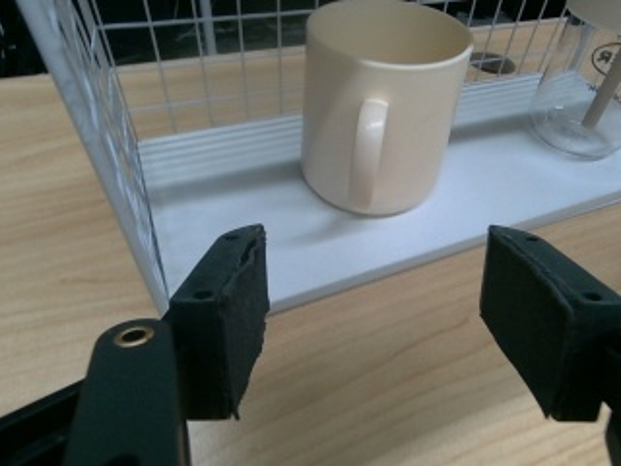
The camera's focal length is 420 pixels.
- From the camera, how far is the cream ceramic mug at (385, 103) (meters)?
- 0.183 m
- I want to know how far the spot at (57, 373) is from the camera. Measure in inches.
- 7.5 in
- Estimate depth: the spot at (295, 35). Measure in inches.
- 77.1 in
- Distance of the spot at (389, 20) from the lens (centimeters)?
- 22.4 cm
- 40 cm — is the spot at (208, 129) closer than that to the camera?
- Yes
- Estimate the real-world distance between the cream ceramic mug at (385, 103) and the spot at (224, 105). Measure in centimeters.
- 18.8 cm
